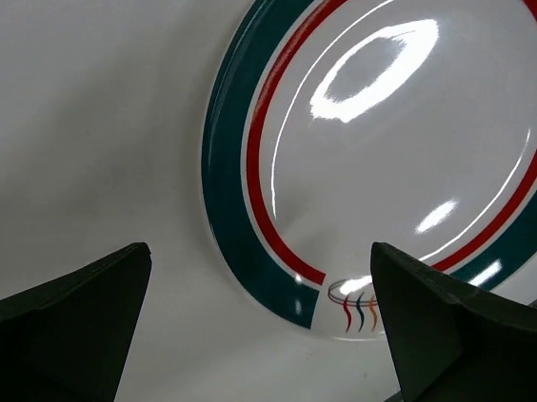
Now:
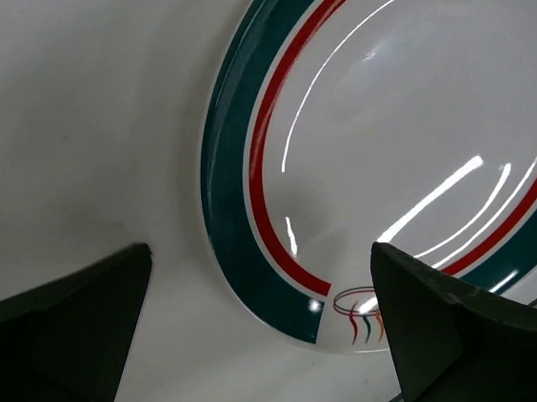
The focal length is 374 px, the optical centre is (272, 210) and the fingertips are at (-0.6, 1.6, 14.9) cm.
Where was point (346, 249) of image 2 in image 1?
[339, 243]
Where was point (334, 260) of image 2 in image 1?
[328, 253]
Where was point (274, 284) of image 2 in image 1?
[274, 275]
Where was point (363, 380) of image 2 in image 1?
[361, 374]
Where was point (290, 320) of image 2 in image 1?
[287, 308]
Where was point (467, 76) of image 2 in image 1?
[454, 86]
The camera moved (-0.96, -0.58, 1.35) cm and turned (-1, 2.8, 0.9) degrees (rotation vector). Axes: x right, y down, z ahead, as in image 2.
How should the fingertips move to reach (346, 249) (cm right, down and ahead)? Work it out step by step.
Match in image 1: (339, 243)
Lens distortion: small
Without the rotation = (339, 243) rotated by (1, -2.8, -0.9) degrees = (321, 235)
Shift in x = 321 - 346 = -25 px
Pixels from centre = 321 - 272 = 49 px
Depth = (focal length × move right - pixels from centre × move ahead) / shift = (374 × (-0.96) - 49 × 1.35) / (-25) = (-359.04 - 66.15) / (-25) = -425.19 / (-25) = 17.0 cm
Right of the camera = (x - centre x) × depth / focal length = (346 - 272) × 17.0 / 374 = 3.4 cm
Down from the camera = (y - centre y) × depth / focal length = (249 - 210) × 17.0 / 374 = 1.8 cm
Offset = (right, down, depth) - fingertips = (3.4, 1.8, 17.0) - (-0.6, 1.6, 14.9) = (4.0, 0.2, 2.1) cm
Would the fingertips close on that exact spot? maybe
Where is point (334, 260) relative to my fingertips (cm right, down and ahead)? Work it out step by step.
Match in image 1: (328, 253)
Lens distortion: small
Without the rotation = (328, 253) rotated by (1, -2.8, -0.9) degrees = (310, 245)
Shift in x = 310 - 334 = -24 px
Pixels from centre = 310 - 272 = 38 px
Depth = (focal length × move right - pixels from centre × move ahead) / shift = (374 × (-0.96) - 38 × 1.35) / (-24) = (-359.04 - 51.3) / (-24) = -410.34 / (-24) = 17.1 cm
Right of the camera = (x - centre x) × depth / focal length = (334 - 272) × 17.1 / 374 = 2.8 cm
Down from the camera = (y - centre y) × depth / focal length = (260 - 210) × 17.1 / 374 = 2.3 cm
Offset = (right, down, depth) - fingertips = (2.8, 2.3, 17.1) - (-0.6, 1.6, 14.9) = (3.4, 0.7, 2.2) cm
Would the fingertips close on that exact spot? no
